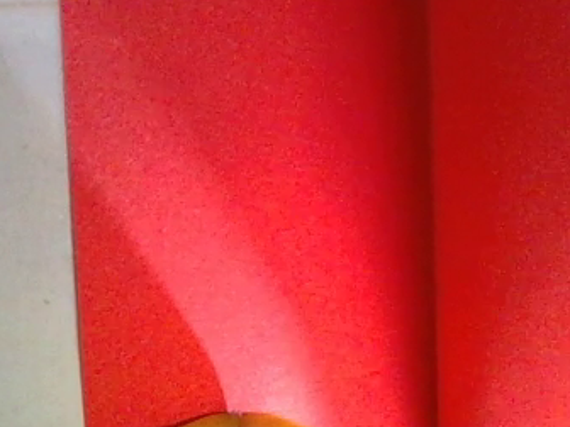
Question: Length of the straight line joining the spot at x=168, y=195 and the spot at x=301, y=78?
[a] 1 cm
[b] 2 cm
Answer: [b]

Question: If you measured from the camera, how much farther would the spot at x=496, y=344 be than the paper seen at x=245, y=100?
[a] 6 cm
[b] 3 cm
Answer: [b]

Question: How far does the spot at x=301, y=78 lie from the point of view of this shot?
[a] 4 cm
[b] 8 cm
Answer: [b]

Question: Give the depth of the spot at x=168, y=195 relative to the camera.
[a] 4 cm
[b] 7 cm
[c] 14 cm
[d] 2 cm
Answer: [b]

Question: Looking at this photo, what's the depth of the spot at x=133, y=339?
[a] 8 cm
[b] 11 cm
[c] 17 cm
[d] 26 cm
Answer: [a]

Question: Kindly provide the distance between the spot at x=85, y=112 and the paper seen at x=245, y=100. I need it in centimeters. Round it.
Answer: 2 cm

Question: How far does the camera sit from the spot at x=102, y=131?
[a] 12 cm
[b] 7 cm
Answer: [b]

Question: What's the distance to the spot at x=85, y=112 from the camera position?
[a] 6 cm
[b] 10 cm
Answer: [a]

